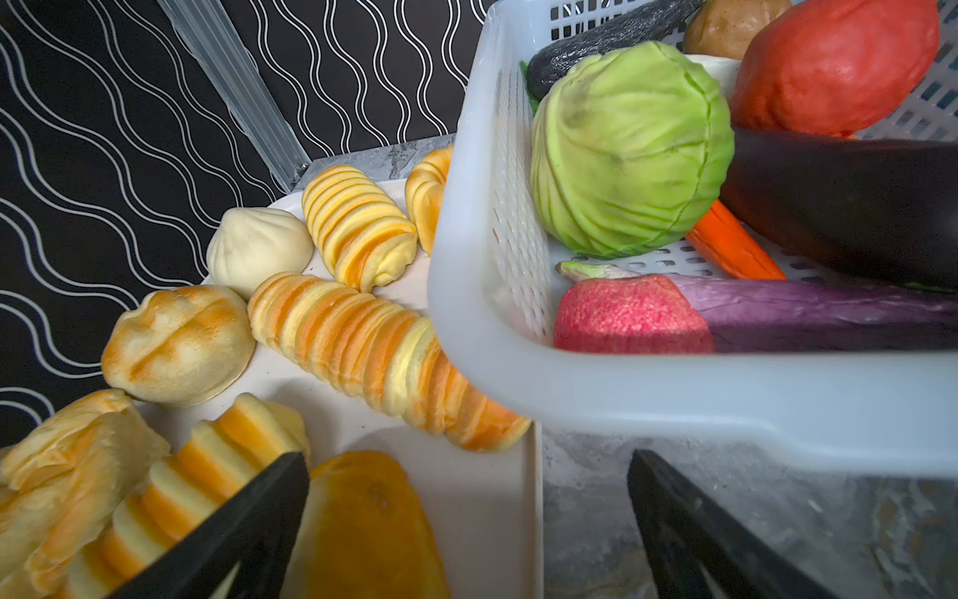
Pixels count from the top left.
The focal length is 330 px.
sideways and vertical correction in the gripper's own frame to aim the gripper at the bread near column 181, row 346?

left 162 mm, down 28 mm

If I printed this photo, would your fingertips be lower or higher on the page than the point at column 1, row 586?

higher

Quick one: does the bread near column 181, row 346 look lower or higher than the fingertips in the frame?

higher

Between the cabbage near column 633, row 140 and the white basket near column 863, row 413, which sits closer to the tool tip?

the white basket

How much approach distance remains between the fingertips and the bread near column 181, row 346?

95 mm

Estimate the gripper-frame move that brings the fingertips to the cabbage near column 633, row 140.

right 72 mm, up 74 mm, forward 91 mm

